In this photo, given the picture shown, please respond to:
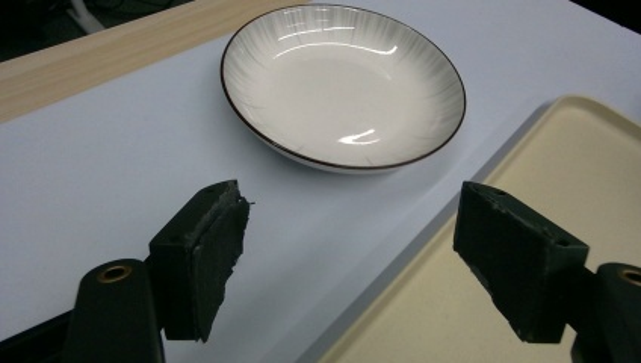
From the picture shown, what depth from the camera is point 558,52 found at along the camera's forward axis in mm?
368

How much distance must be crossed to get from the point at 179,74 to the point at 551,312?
284mm

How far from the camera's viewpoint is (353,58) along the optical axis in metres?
0.301

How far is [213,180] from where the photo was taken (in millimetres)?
219

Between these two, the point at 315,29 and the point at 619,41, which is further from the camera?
the point at 619,41

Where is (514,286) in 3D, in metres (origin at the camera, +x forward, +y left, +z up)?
(0.076, -0.045, -0.024)

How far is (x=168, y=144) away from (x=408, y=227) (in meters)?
0.176

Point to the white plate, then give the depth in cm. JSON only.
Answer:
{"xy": [343, 83], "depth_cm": 28.4}

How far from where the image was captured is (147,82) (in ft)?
0.851

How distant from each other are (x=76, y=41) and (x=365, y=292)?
34.1 centimetres

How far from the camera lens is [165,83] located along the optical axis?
0.261 m

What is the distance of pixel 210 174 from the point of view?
0.222 m

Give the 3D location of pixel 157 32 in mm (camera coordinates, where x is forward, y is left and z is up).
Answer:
(325, 162, 149)

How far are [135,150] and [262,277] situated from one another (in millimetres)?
127

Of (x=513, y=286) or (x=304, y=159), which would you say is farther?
(x=304, y=159)

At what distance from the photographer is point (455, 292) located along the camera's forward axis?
7.69 inches

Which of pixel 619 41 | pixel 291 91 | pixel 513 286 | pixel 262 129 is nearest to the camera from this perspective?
pixel 513 286

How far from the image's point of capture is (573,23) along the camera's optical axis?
408 mm
